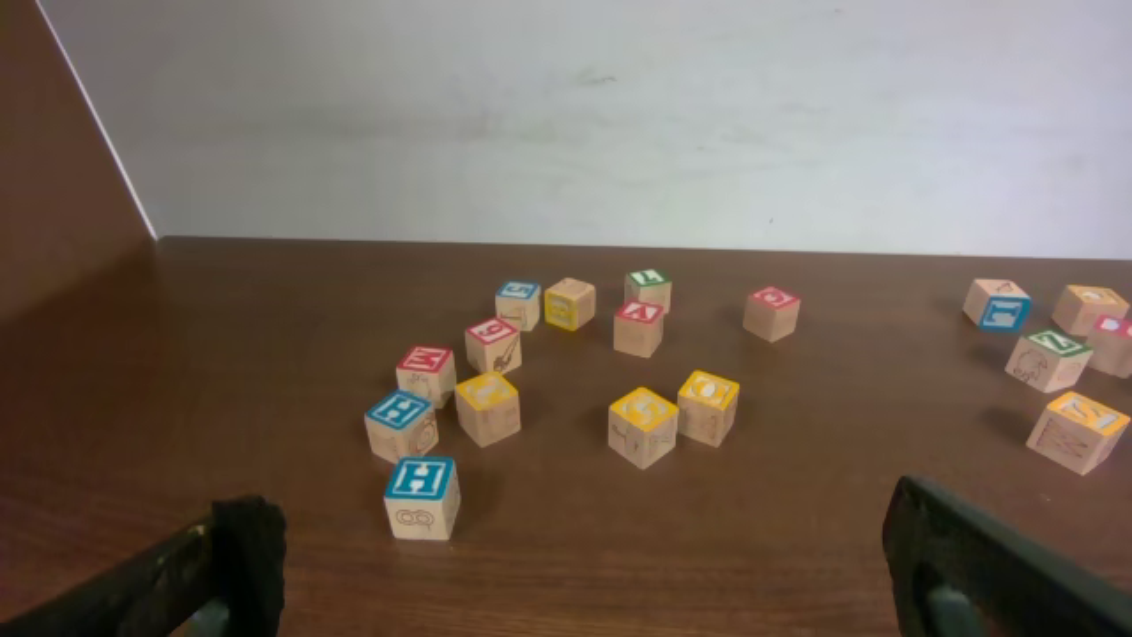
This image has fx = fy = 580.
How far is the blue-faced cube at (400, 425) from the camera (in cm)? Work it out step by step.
True span ≈ 3.9 cm
Edges: (369, 435), (433, 415)
Apparent span = √((433 − 369)² + (435 − 415)²) = 67 px
Depth = focal length × true span ÷ apparent span = 580 × 3.9 ÷ 67 = 33.8 cm
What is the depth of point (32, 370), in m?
0.44
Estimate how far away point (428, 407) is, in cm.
34.7
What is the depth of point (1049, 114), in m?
0.53
